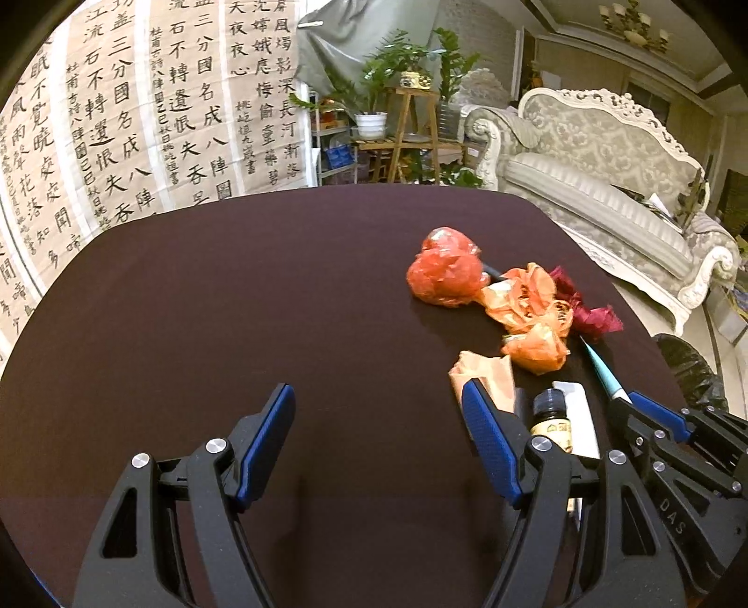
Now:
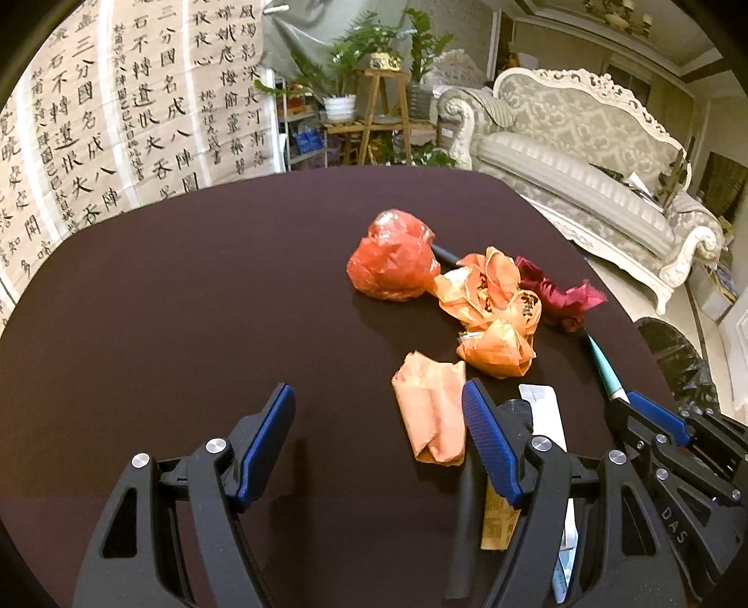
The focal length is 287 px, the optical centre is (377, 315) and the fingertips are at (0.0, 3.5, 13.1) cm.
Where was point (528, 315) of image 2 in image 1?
[562, 320]
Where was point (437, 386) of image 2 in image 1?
[488, 376]
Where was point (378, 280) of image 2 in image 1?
[436, 288]
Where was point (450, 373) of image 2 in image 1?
[499, 366]
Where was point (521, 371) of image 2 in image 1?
[557, 366]
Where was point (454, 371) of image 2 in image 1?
[502, 363]
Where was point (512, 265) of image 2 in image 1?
[549, 278]
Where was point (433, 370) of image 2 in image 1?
[483, 363]
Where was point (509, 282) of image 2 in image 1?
[546, 292]
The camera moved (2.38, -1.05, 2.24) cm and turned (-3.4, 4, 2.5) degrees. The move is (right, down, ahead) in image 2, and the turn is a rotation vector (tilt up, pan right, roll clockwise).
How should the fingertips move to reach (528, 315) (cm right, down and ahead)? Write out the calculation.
In image 1: (562, 320)
Lens distortion: large, but it has little effect on this depth
Corrected for the turn = (562, 320) rotated by (3.4, -4, -2.5) degrees = (535, 296)
Disparity in y = 296 - 315 = -19 px
Pixels from centre = 296 - 315 = -19 px
Depth = (focal length * move down - pixels from centre * move ahead) / disparity = (287 * (-1.05) - (-19) * 2.24) / (-19) = (-301.35 - (-42.56)) / (-19) = -258.79 / (-19) = 13.6 cm
Right of the camera ≈ 7.9 cm
Down from the camera ≈ 0.0 cm
From the fingertips = (right, down, depth) - fingertips = (7.9, 0.0, 13.6) - (0.0, 3.5, 13.1) = (7.9, -3.5, 0.5) cm
If I closed now, would that point be between the fingertips? no
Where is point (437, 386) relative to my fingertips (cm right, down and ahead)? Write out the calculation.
In image 1: (488, 376)
Lens distortion: small
Corrected for the turn = (488, 376) rotated by (3.4, -4, -2.5) degrees = (467, 353)
Disparity in y = 353 - 386 = -33 px
Pixels from centre = 353 - 315 = 38 px
Depth = (focal length * move down - pixels from centre * move ahead) / disparity = (287 * (-1.05) - 38 * 2.24) / (-33) = (-301.35 - 85.12) / (-33) = -386.47 / (-33) = 11.7 cm
Right of the camera = (x - centre x) * depth / focal length = (437 - 377) * 11.7 / 287 = 2.4 cm
Down from the camera = (y - centre y) * depth / focal length = (386 - 315) * 11.7 / 287 = 2.9 cm
From the fingertips = (right, down, depth) - fingertips = (2.4, 2.9, 11.7) - (0.0, 3.5, 13.1) = (2.4, -0.6, -1.4) cm
If I closed now, would that point be between the fingertips? maybe
